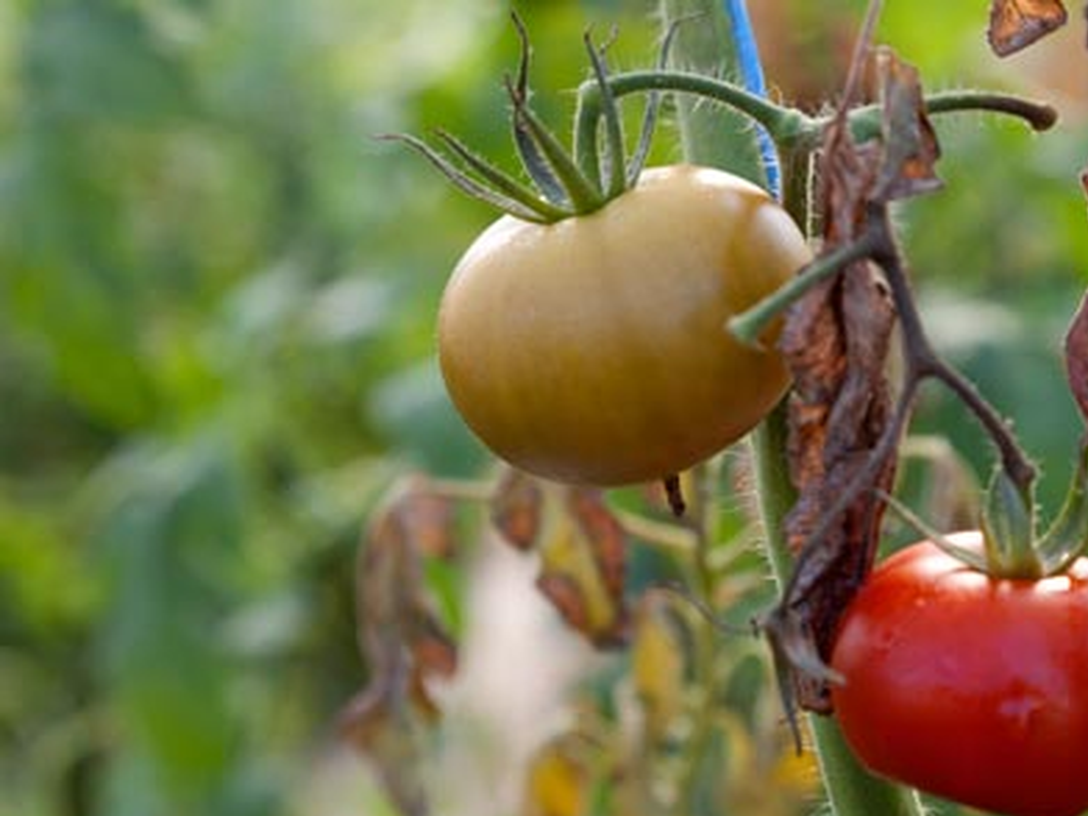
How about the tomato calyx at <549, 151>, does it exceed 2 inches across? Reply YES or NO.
NO
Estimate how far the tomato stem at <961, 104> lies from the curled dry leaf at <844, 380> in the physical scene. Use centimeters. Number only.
6.1
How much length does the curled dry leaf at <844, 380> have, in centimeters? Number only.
11.9
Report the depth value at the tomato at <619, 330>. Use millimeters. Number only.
647
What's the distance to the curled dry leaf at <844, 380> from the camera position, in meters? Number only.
0.642
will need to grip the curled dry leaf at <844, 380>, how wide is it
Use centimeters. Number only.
1.9
